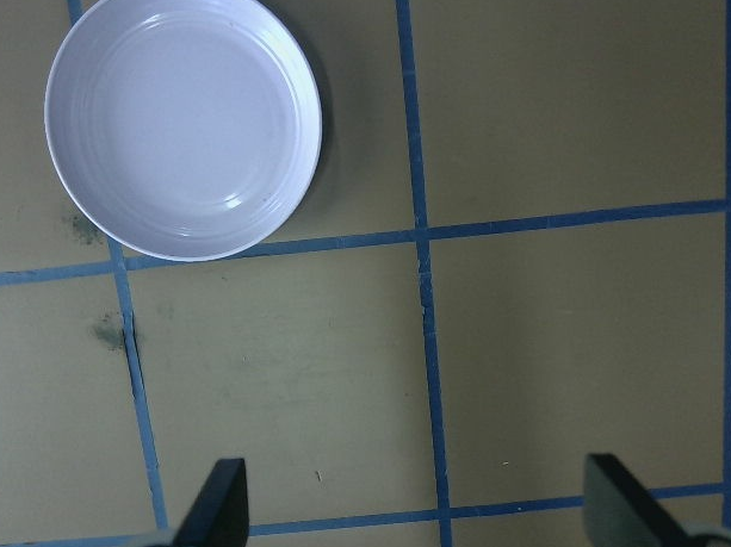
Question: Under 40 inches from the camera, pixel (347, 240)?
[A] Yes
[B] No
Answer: A

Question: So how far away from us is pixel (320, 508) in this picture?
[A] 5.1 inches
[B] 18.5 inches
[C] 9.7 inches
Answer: B

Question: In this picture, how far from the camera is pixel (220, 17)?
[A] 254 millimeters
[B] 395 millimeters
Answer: B

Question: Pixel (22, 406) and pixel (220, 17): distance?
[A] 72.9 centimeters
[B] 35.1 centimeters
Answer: B

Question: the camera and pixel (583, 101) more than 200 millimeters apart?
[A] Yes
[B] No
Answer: A

